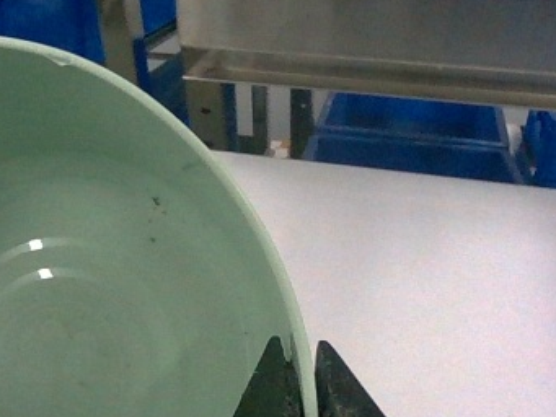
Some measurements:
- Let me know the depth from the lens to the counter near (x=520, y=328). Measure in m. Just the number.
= 0.489
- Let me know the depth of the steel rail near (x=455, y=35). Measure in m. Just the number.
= 0.542
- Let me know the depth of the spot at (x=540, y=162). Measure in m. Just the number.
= 1.343
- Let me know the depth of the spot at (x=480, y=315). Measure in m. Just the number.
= 0.500
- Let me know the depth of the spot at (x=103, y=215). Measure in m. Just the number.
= 0.133
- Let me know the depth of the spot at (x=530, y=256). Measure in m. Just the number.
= 0.552
